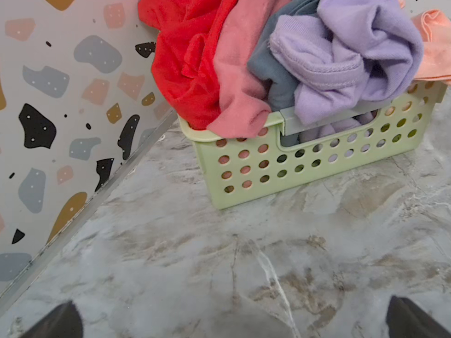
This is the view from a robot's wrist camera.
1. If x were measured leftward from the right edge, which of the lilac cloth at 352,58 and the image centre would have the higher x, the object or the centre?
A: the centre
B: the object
A
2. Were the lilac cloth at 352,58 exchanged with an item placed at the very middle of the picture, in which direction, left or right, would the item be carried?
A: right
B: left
A
